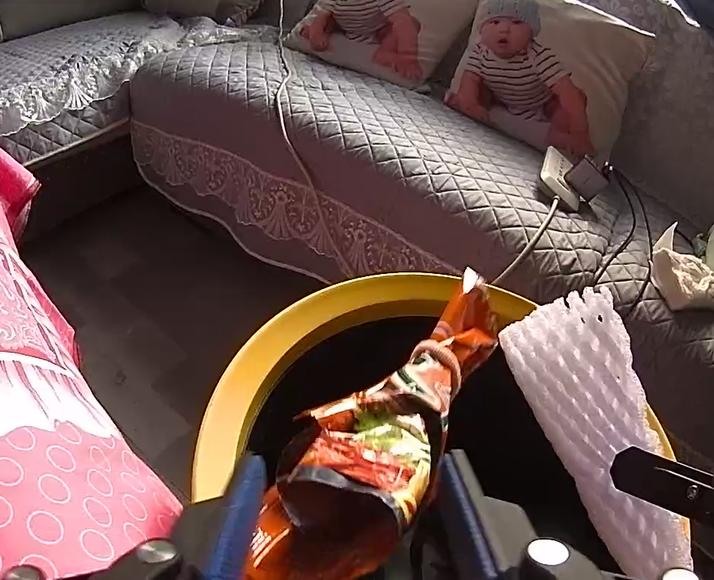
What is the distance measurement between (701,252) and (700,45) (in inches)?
22.27

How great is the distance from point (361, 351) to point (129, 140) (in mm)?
968

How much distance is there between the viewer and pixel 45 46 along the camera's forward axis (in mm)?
961

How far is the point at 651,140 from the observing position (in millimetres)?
892

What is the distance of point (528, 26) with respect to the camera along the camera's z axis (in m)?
0.844

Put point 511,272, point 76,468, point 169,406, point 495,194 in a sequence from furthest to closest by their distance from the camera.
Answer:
point 169,406, point 495,194, point 511,272, point 76,468

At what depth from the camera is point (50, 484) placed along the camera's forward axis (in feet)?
0.474

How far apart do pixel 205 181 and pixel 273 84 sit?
227mm

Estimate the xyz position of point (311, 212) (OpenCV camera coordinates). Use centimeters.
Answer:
(-7.2, -12.4, 74.2)

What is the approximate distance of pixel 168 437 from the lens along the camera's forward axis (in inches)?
27.95

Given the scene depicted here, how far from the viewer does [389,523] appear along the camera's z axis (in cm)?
10.1

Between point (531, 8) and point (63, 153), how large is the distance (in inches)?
41.31

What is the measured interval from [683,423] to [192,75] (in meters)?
1.030

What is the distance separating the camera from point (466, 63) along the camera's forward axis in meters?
0.935

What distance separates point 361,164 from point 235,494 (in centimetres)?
61.7

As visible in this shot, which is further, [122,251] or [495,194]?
[122,251]

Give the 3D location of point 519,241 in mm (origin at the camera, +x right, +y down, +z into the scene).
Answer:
(211, -66, 585)

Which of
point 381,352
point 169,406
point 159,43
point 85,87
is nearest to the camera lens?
point 381,352

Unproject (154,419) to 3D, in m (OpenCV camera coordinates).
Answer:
(-0.349, 0.216, 0.731)

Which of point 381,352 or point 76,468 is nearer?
point 76,468

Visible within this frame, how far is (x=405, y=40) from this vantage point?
950mm

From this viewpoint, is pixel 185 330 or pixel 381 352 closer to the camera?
pixel 381 352

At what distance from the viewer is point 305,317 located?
25.5 cm
